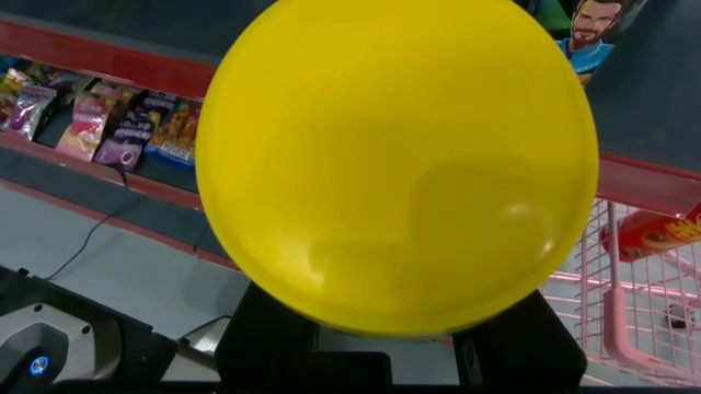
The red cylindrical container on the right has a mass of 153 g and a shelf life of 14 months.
Depth reading at the surface at (146, 244)? Roughly 128.3 cm
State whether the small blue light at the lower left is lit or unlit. Lit
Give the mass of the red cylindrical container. 153 g
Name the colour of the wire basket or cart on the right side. Pink
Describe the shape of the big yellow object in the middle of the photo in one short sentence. The big yellow object is round.
I want to know how far the red can seen at (657, 232) is from the camera. Roughly 47.7 cm
Compare the depth of the surface at (106, 30) and the surface at (83, 128); which is closer to the camera? The surface at (106, 30)
